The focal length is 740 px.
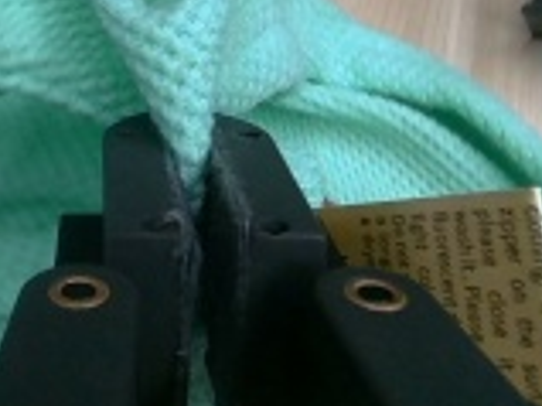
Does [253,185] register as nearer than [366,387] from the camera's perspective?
No

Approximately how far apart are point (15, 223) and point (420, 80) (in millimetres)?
93

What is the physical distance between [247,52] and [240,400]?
0.177 ft

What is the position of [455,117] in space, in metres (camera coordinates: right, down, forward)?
(0.038, -0.019, 0.167)

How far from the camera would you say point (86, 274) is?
0.07 meters

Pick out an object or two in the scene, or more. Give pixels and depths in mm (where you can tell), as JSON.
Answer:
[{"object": "gold label", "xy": [485, 284]}, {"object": "green cloth", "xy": [196, 63], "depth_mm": 96}]

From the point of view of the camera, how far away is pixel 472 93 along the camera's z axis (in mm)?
168

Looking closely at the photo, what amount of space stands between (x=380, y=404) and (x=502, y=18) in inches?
6.13

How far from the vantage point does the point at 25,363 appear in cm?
5.9

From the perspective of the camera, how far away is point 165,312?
7.7 centimetres

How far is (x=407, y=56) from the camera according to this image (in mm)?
169

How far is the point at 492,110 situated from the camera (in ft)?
0.55

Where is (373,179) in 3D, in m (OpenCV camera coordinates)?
(0.019, -0.005, 0.155)

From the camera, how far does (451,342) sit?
0.07 metres

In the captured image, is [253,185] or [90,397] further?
[253,185]

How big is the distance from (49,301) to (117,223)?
0.53 inches

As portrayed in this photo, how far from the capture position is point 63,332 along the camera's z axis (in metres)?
0.06
